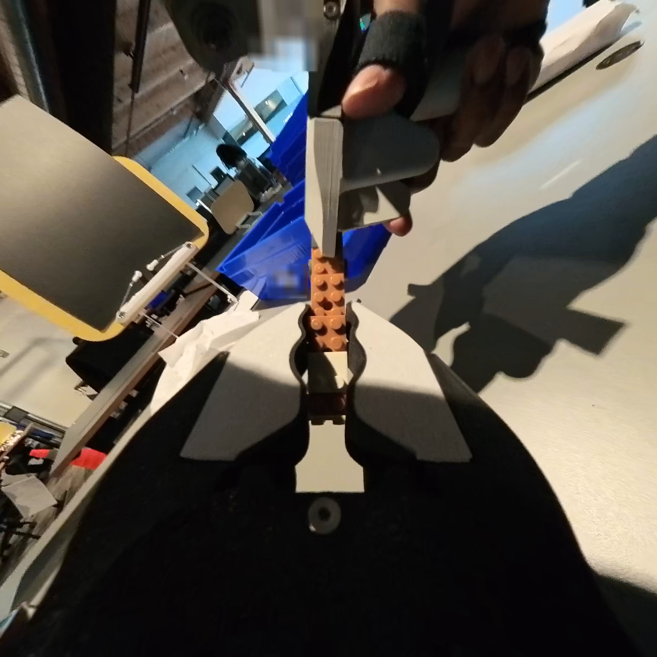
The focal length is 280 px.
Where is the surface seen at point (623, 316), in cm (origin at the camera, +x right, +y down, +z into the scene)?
(15.2, -0.6, 14.2)

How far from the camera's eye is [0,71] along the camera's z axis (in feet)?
7.690

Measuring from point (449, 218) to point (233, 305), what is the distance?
0.504 meters

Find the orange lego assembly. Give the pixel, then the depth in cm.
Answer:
(327, 302), 12.9 cm

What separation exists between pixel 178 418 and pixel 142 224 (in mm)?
653

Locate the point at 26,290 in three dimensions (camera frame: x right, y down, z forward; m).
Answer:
(-0.541, -0.069, 0.493)

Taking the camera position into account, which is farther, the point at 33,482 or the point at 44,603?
the point at 33,482

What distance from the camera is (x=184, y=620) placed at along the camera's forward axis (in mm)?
38

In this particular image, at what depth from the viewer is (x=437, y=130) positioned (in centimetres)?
15.4

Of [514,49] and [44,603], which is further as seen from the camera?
[514,49]

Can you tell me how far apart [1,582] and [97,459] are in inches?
89.79

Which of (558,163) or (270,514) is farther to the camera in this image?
(558,163)

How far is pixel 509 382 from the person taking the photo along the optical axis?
15.8 cm

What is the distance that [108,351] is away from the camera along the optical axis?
95.11 inches

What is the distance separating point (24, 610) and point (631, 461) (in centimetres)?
39.8

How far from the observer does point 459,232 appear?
0.915 feet

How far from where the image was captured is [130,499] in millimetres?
55

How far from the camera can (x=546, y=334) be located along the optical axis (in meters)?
0.161
